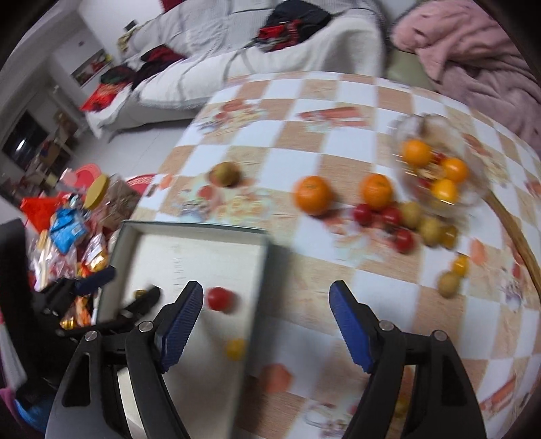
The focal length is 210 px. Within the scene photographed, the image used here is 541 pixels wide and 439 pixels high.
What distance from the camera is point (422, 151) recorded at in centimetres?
16.7

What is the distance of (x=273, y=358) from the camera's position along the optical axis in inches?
6.36

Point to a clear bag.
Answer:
(436, 162)

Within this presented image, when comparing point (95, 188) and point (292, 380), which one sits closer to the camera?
point (292, 380)

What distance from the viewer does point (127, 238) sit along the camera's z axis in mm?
251

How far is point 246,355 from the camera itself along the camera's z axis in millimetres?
154

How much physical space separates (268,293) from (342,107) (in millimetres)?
285

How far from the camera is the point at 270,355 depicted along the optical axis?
163mm

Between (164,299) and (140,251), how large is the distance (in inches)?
3.34

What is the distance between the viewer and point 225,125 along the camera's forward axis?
0.314 m

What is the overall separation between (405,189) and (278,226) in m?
0.139

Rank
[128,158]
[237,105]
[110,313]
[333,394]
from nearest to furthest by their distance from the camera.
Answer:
[333,394]
[110,313]
[237,105]
[128,158]

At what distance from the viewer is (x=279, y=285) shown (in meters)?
0.189

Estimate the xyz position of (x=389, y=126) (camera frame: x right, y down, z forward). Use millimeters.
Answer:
(175, -148, 228)

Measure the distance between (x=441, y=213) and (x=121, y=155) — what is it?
7.421ft

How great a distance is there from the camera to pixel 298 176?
233 millimetres

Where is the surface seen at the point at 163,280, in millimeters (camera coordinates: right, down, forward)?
(-120, 58, 219)

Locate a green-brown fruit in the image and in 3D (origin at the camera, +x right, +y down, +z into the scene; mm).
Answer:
(226, 174), at (-47, -67, 239)

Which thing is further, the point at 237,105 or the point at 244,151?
the point at 237,105
